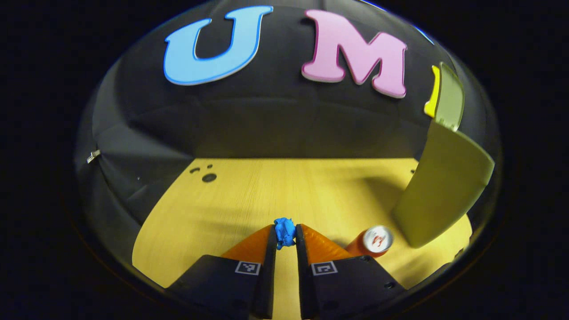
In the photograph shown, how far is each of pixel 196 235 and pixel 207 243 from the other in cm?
3.6

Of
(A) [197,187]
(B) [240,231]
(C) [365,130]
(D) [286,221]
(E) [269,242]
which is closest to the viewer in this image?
(E) [269,242]

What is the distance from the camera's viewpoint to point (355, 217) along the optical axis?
293mm

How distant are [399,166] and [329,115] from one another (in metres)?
0.429

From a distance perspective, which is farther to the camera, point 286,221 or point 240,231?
point 240,231

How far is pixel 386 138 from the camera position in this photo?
0.409 meters

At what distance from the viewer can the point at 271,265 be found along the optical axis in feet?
0.219

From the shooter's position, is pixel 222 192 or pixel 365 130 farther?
pixel 365 130

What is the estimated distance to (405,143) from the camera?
1.302 ft

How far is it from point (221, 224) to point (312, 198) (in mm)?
234

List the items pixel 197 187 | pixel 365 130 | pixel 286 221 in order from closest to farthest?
pixel 286 221 → pixel 197 187 → pixel 365 130

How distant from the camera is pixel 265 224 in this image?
10.86 inches

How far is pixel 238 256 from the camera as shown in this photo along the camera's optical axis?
0.073 metres

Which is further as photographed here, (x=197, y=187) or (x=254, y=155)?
(x=254, y=155)

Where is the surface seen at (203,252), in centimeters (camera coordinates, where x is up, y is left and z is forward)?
(-19.7, 15.8, 19.0)

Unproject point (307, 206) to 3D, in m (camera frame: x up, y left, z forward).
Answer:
(-0.118, -0.055, 0.329)

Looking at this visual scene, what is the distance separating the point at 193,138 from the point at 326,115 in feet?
1.390

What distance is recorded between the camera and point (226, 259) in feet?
0.199

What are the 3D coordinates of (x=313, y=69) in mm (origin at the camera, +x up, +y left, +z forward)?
(258, -69, 269)

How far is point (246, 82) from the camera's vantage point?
11.41 inches

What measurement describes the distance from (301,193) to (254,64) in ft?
1.295

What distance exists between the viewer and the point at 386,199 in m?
0.329

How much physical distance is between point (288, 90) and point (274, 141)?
0.179 meters
